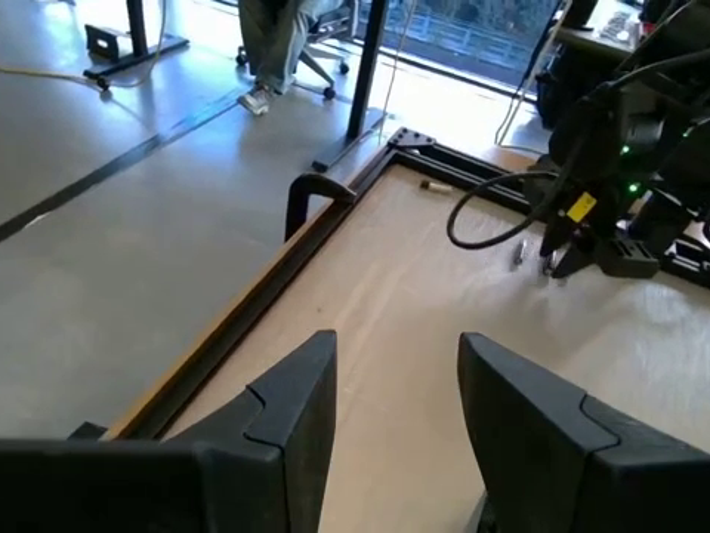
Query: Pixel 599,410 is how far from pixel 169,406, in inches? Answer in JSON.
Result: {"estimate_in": 14.1}
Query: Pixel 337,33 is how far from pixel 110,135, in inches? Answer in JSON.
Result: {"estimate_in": 59.9}
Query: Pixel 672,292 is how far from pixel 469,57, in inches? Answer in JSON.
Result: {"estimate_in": 129.5}
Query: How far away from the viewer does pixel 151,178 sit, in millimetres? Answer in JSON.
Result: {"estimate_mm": 1941}
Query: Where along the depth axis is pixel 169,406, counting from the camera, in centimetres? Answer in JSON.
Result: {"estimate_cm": 36.6}
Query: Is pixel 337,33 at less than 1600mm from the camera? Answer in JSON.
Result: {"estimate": false}
